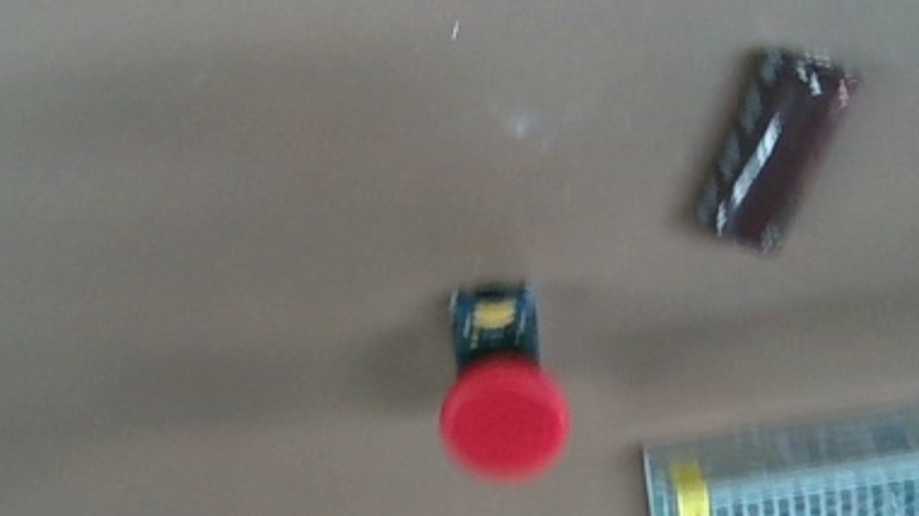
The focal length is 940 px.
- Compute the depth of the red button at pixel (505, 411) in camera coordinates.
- 0.287m
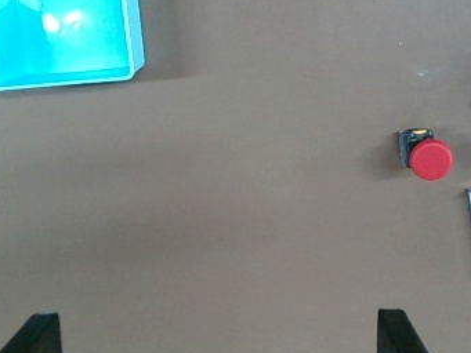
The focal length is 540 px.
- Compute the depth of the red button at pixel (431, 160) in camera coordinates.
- 0.498m
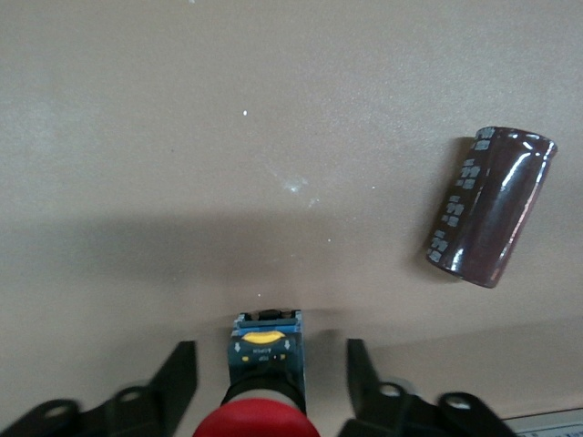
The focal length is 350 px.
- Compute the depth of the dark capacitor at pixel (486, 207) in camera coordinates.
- 0.140m
